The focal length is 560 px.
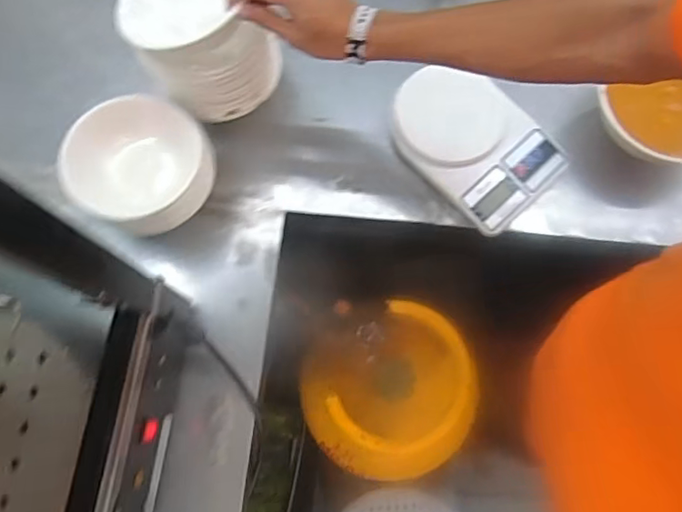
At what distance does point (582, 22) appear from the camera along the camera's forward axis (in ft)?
1.359

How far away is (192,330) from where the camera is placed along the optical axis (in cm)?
60.8

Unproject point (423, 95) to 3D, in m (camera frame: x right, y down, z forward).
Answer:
(0.105, -0.202, 0.690)

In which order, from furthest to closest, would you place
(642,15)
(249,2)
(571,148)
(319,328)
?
(319,328) → (571,148) → (249,2) → (642,15)

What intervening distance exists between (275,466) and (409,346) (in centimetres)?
36.2

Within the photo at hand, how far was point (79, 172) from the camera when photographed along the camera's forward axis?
621 mm

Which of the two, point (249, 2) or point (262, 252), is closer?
point (249, 2)

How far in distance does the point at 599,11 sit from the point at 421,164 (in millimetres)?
304

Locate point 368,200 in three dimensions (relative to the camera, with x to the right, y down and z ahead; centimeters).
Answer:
(3.6, -6.9, 69.2)

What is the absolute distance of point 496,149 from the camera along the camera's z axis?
67.5cm

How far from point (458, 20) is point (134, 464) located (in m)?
0.509

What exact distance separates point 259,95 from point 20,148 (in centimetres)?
31.8

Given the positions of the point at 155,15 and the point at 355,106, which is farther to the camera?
the point at 355,106

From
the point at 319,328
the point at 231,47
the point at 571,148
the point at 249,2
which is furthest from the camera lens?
the point at 319,328

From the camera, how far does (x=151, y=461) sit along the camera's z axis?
56.0cm

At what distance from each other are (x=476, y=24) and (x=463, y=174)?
221mm

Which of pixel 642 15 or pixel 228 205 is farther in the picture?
pixel 228 205

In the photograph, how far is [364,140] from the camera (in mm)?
716

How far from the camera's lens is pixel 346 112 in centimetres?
71.7

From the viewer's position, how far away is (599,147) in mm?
695

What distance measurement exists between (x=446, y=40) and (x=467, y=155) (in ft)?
0.673

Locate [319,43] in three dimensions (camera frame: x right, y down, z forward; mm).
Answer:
(-20, -208, 543)

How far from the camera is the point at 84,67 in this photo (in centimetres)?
78.5
